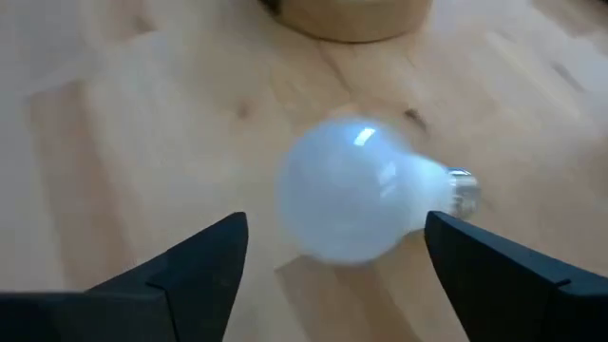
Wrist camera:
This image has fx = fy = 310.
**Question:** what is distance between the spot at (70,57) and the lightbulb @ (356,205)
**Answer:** about 20.8 centimetres

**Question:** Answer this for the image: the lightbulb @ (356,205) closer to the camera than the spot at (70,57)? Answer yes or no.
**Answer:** yes

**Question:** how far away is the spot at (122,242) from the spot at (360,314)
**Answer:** about 12.0 centimetres

